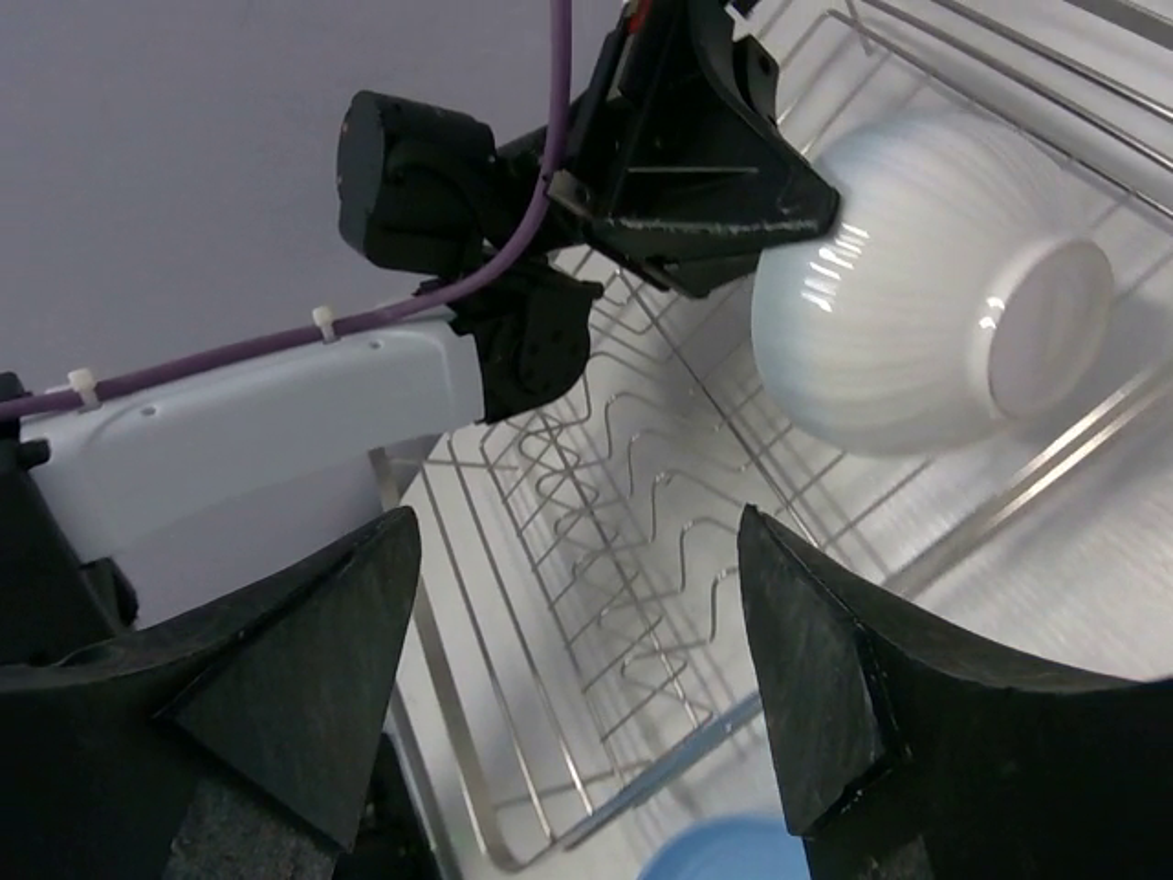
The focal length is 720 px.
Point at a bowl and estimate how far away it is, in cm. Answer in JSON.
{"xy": [926, 329], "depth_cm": 20.6}
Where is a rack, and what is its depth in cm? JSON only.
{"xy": [580, 521], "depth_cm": 48.7}
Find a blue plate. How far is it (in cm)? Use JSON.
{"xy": [735, 847], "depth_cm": 34.3}
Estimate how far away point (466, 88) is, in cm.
49.6
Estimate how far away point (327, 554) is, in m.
0.115
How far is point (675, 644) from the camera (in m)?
0.414
